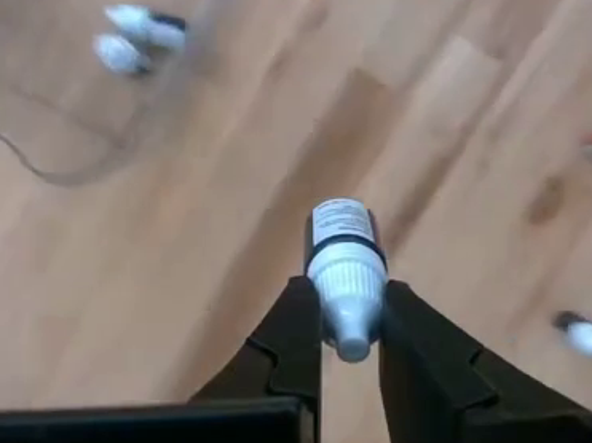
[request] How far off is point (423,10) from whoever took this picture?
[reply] 0.315 metres
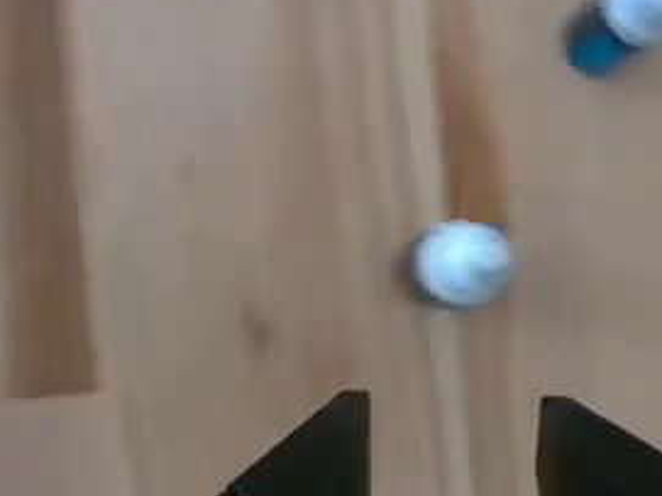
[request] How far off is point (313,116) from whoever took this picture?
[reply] 0.203 metres
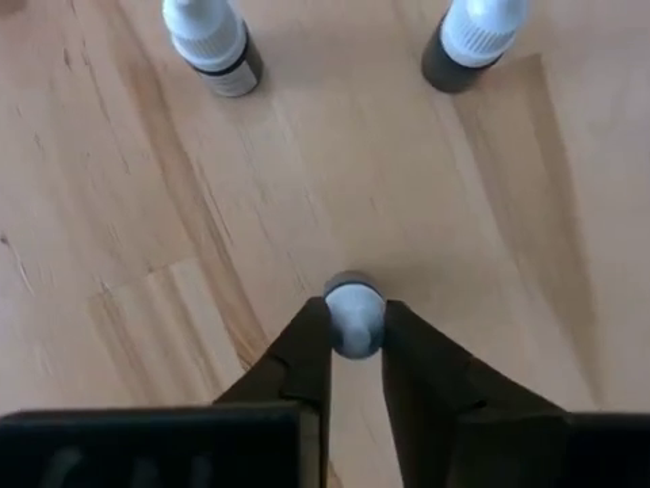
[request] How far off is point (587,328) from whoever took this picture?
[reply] 0.144 metres
